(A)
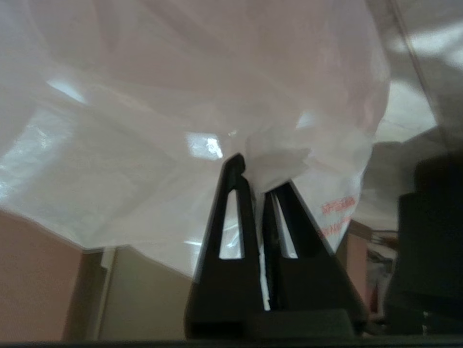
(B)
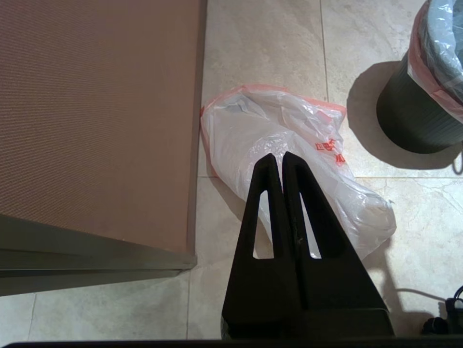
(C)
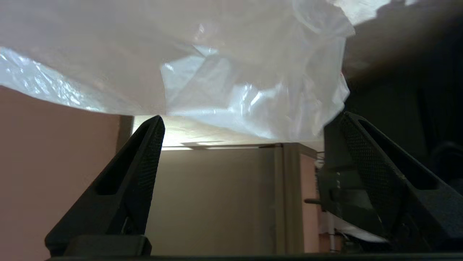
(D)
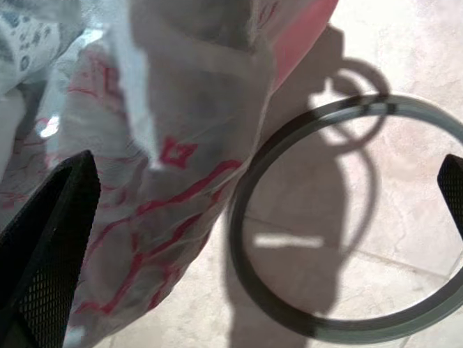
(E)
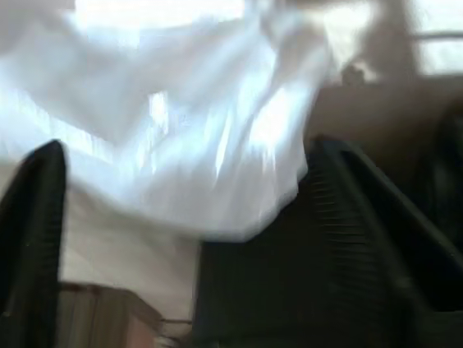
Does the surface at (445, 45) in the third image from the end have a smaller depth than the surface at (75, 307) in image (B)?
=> Yes
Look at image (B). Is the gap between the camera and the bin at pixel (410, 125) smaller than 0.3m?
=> No
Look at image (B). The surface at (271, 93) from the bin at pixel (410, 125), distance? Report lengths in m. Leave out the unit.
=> 0.294
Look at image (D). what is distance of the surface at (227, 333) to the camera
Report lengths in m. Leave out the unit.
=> 0.496
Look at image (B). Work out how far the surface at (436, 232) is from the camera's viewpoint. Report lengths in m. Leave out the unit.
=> 0.639
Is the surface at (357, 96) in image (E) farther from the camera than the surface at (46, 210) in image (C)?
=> Yes
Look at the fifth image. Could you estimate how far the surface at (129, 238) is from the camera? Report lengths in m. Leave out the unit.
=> 0.746
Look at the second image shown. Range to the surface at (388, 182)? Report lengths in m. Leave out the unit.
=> 0.677
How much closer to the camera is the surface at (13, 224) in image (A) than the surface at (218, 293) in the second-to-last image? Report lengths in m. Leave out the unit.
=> 0.177
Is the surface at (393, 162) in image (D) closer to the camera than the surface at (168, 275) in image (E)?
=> Yes
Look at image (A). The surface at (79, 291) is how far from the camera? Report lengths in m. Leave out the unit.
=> 0.335
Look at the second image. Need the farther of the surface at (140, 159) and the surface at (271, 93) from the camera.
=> surface at (271, 93)
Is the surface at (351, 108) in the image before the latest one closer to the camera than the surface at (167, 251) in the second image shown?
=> Yes
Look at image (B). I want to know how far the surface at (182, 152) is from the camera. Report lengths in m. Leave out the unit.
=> 0.576
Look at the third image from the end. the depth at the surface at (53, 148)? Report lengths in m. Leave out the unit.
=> 0.321
